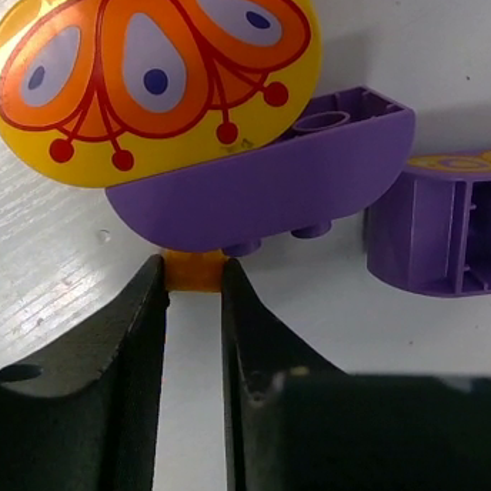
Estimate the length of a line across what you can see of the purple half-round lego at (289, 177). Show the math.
Actual span ≈ 5.8 cm
Edge pixels: (149, 240), (414, 123)
Span in pixels = √((414 - 149)² + (240 - 123)²) = 290 px
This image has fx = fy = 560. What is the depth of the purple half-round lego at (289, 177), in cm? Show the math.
Depth = focal length · actual span / span in pixels = 560 · 5.8 / 290 = 11.2 cm
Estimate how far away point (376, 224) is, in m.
0.14
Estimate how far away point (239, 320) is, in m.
0.10
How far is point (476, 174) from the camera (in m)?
0.12
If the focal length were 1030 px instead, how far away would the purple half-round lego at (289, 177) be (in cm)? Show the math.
Depth = focal length · actual span / span in pixels = 1030 · 5.8 / 290 = 20.6 cm
